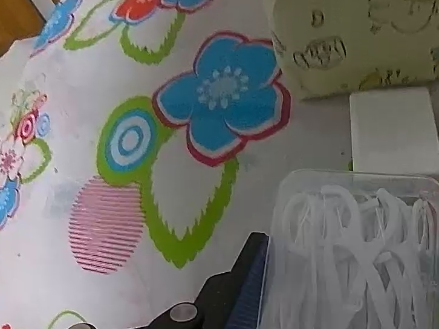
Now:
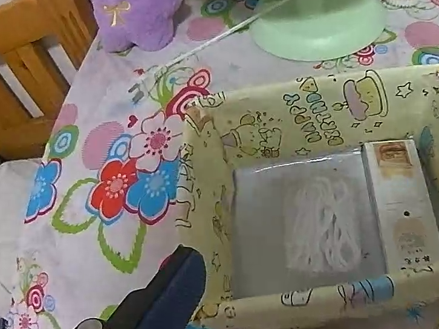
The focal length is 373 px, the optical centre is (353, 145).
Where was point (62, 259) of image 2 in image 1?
[70, 73]
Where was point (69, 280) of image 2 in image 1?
[73, 89]
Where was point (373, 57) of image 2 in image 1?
out of view
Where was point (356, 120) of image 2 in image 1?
out of view
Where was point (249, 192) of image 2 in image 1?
out of view
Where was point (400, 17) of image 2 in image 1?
out of view
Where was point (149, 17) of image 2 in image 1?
out of view
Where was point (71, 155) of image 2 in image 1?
out of view
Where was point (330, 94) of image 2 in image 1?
out of view
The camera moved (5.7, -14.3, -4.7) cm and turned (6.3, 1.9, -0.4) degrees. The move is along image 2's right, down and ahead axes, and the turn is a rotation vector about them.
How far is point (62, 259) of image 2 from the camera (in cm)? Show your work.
Same point in image 1: (70, 73)
Lens distortion: too large to triangulate
Depth ≈ 26.7 cm
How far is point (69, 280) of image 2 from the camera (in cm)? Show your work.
Same point in image 1: (73, 89)
Lens distortion: too large to triangulate
Depth ≈ 25.6 cm
